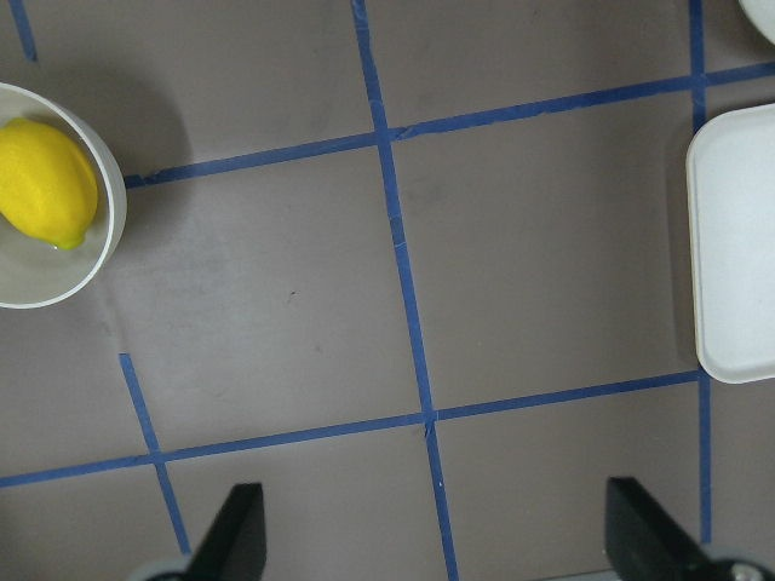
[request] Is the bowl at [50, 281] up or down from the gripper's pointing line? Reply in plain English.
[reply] To aim directly at the bowl at [50, 281], the end effector must shift, in its own frame, up.
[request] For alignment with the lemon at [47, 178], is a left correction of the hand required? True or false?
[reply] true
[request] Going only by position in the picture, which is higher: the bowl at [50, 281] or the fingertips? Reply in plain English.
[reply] The bowl at [50, 281] is higher in the picture.
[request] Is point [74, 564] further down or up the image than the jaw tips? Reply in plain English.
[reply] Point [74, 564] is further down in the image.
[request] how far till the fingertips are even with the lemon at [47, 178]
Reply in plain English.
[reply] The axial distance from the jaws to the lemon at [47, 178] is 23.5 cm.
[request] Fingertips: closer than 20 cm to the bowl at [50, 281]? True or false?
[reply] false
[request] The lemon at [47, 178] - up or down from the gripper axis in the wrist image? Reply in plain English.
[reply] Pointing the TCP at the lemon at [47, 178] means moving it in the image up.
